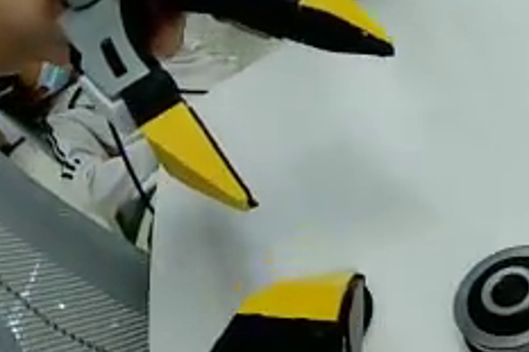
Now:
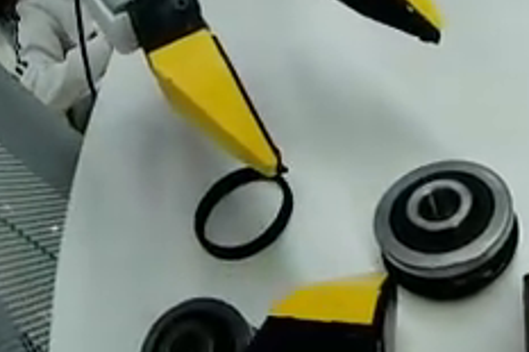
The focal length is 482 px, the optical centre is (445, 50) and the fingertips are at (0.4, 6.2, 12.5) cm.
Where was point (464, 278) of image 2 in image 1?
out of view
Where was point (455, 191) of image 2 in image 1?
[522, 276]
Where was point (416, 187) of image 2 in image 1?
[488, 276]
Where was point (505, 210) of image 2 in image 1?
out of view
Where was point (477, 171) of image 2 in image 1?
out of view
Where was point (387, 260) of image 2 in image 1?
[469, 342]
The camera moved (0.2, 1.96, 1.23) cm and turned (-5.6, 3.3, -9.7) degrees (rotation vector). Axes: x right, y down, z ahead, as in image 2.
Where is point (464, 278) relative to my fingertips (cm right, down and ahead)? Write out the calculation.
Match in image 1: out of view, so can't triangulate
Depth by eye: about 12.3 cm
Right of the camera: about 0.5 cm
Down from the camera: about 6.3 cm
From the fingertips = (right, down, depth) - fingertips = (0.5, 6.3, 12.3) - (0.4, 6.2, 12.5) = (0.1, 0.1, -0.2) cm
Between the fingers? yes
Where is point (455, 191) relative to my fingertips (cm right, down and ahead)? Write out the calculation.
Match in image 1: (522, 276)
Lens distortion: too large to triangulate
Depth by eye: about 14.0 cm
Right of the camera = (x - centre x) * depth / focal length = (455 - 445) * 14.0 / 482 = 0.3 cm
Down from the camera = (y - centre y) * depth / focal length = (191 - 50) * 14.0 / 482 = 4.1 cm
From the fingertips = (right, down, depth) - fingertips = (0.3, 4.1, 14.0) - (0.4, 6.2, 12.5) = (-0.1, -2.1, 1.5) cm
Between the fingers? no
